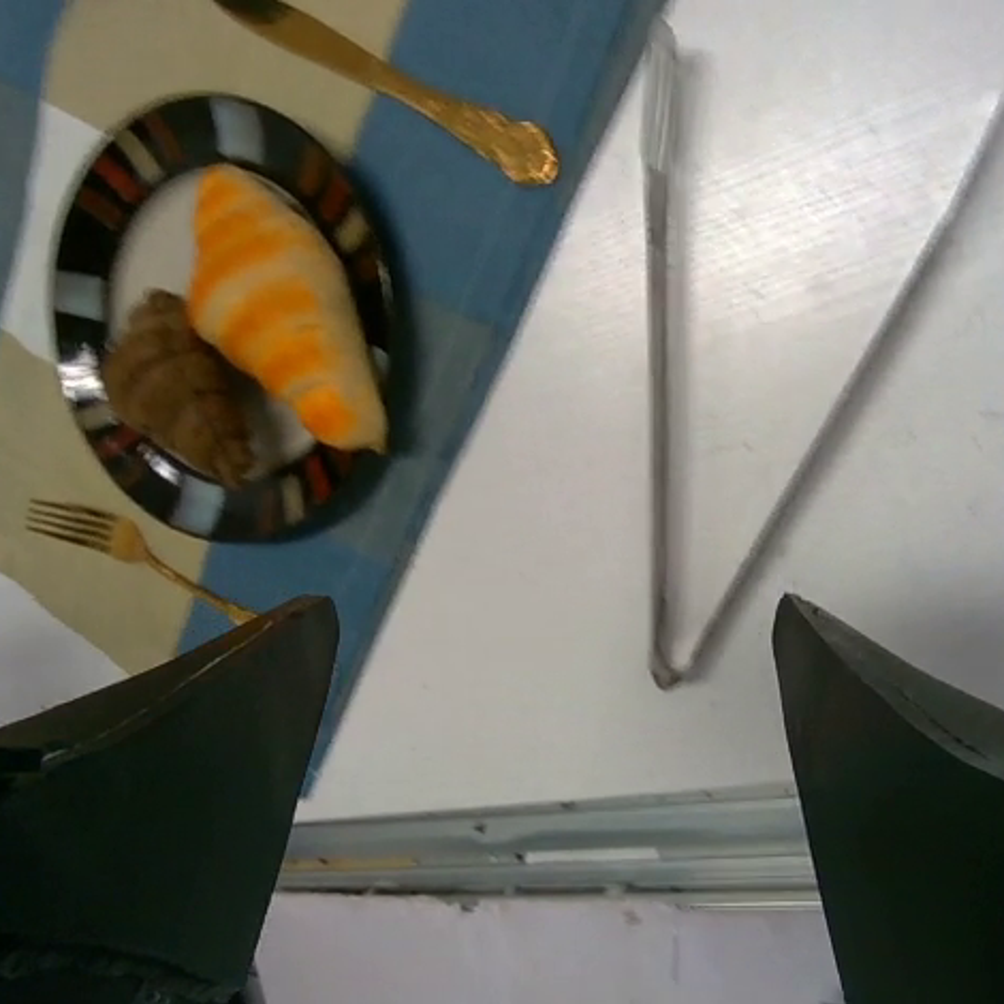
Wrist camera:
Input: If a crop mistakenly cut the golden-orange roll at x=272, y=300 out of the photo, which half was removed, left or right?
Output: left
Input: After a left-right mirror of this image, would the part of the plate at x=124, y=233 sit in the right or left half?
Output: right
